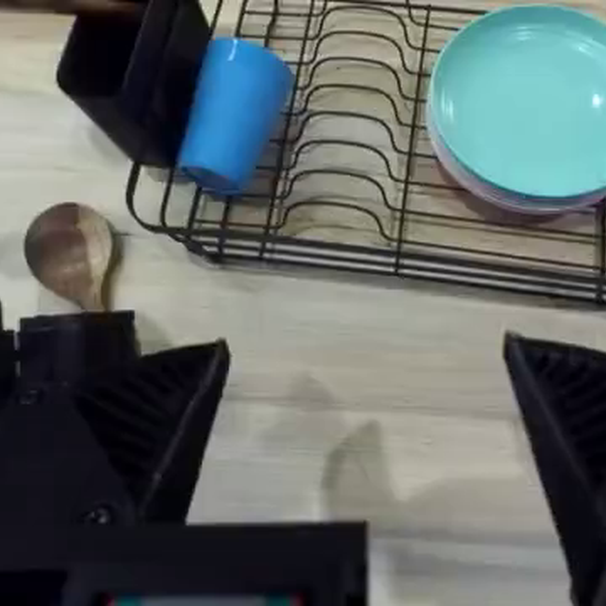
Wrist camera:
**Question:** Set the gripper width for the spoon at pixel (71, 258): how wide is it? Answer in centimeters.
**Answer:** roughly 7.6 centimeters

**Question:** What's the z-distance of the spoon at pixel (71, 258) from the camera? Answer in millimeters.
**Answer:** roughly 506 millimeters

